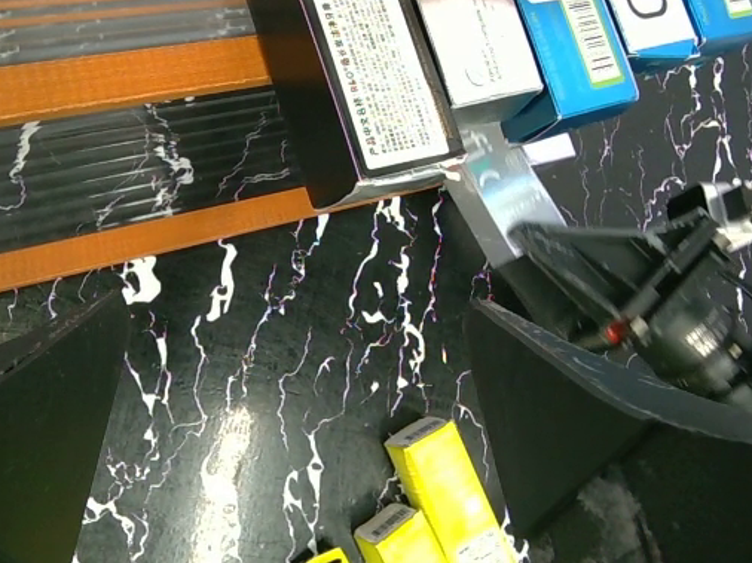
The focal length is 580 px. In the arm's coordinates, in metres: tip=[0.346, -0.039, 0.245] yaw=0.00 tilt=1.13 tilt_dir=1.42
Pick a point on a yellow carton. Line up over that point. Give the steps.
Yellow carton: at (428, 452)
Going straight down, the gripper lands at: (187, 350)
Error right in the picture ≈ 0.152 m
Error up in the picture ≈ -0.061 m
Picture right, in the arm's axes = (cos(yaw), sin(yaw)) = (cos(0.00), sin(0.00)) = (1.000, 0.000)
Picture up, in the arm's axes = (-sin(yaw), cos(yaw)) = (0.000, 1.000)
Move = error right × picture right + error up × picture up = 0.152 × (1.000, 0.000) + (-0.061) × (0.000, 1.000) = (0.152, -0.061) m
Goal = tip + move = (0.346, -0.039) + (0.152, -0.061) = (0.498, -0.100) m
Distance to move = √(0.152² + (-0.061)²) = 0.164 m
Lined up already (within 0.02 m)? 0.164 ≥ 0.02, so no
